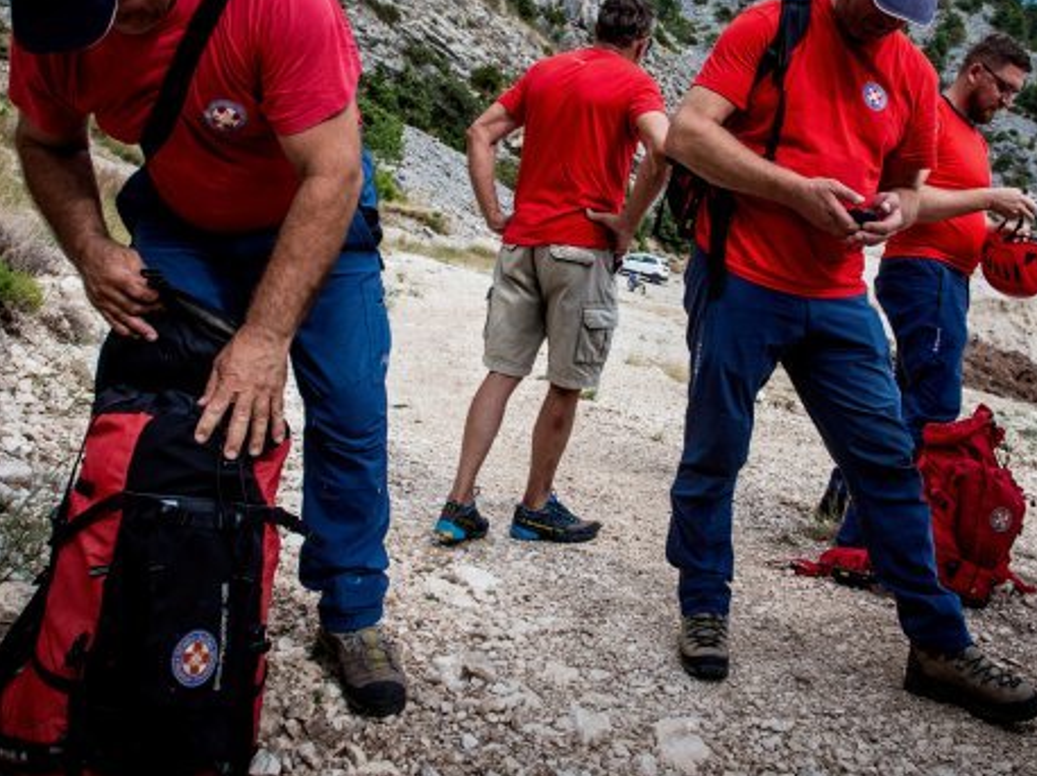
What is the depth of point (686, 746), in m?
2.19
